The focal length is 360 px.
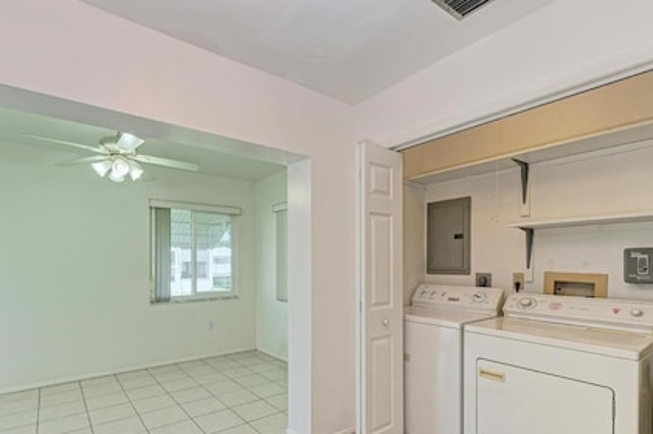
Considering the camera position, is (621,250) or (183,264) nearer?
(621,250)

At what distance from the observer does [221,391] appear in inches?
134

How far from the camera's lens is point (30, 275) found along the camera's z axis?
348cm

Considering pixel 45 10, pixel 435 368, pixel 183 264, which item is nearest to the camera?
pixel 45 10

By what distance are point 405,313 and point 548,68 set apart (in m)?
1.64

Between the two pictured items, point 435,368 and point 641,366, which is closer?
point 641,366

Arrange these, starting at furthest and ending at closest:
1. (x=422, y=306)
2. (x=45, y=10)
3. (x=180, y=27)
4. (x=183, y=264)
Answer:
1. (x=183, y=264)
2. (x=422, y=306)
3. (x=180, y=27)
4. (x=45, y=10)

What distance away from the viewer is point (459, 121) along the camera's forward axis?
7.35ft

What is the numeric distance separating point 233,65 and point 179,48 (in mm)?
335

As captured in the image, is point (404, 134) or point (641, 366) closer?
point (641, 366)

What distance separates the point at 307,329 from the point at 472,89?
1.83 m

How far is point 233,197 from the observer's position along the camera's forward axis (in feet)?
16.9

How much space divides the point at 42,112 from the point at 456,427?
2912 mm

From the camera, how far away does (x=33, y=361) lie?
3.35m

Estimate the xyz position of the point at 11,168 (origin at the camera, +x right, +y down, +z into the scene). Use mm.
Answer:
(-3294, -490, 3499)

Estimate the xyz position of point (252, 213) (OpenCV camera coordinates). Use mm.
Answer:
(-1166, -14, 5359)

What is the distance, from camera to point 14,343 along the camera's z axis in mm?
3289

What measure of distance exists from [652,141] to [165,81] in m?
2.81

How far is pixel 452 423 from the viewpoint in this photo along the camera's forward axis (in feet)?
7.19

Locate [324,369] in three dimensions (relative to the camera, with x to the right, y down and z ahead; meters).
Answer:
(-0.02, 1.15, 2.53)

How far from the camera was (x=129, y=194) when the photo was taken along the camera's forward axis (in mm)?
4209

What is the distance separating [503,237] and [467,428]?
1419 mm

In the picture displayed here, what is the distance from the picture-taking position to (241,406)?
9.98 ft
